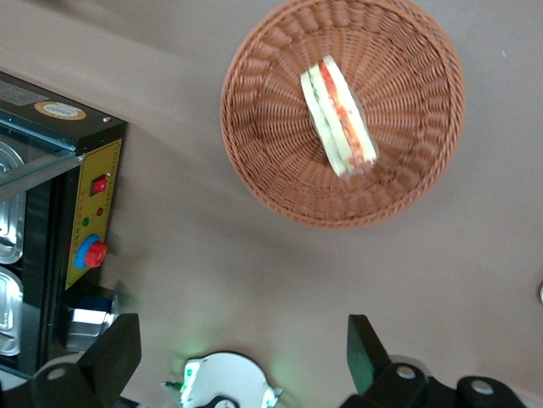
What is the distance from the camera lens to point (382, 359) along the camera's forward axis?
0.113m

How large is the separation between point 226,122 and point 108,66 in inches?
7.96

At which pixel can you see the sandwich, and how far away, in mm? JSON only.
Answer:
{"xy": [338, 120], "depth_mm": 395}

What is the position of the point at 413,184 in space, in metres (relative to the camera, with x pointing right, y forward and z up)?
(0.184, 0.457, 0.025)

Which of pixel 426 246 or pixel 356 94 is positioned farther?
pixel 426 246

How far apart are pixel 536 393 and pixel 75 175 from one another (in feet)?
2.688

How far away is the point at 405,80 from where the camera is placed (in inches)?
17.35

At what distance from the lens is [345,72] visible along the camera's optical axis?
44.4 centimetres

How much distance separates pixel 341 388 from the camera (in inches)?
26.89

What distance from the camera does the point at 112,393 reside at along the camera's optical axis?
12.3 centimetres

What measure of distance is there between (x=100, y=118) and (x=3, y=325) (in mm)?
388

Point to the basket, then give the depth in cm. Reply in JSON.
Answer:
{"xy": [408, 65], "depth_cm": 43.6}

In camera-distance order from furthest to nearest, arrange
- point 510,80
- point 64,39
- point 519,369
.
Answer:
point 519,369
point 64,39
point 510,80

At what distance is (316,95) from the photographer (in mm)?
420

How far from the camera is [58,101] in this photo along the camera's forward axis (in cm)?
50.0

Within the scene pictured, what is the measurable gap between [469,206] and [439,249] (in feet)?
0.259

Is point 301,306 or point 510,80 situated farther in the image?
point 301,306

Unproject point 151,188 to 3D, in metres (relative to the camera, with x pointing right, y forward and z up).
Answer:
(-0.194, 0.572, 0.024)

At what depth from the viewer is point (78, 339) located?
62.3cm
